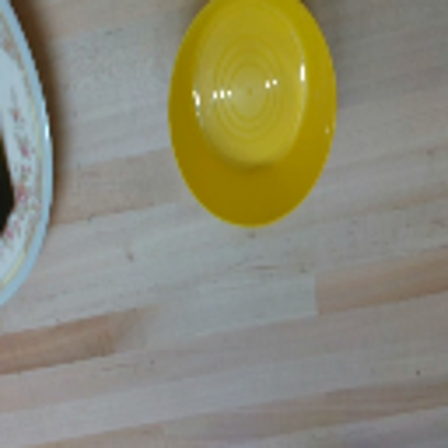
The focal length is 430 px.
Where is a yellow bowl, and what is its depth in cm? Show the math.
Pixel: (253, 96)
Opposite edges: (169, 113), (334, 113)
Size in the image = 334 - 169 = 165 px
Actual size ≈ 12.1 cm
Distance = focal length * actual size / size in the image = 430 * 12.1 / 165 = 31.5 cm
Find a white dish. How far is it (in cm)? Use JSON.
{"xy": [36, 152], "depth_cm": 35.0}
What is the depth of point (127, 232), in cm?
37.1
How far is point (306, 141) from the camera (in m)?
0.334
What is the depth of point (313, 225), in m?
0.361
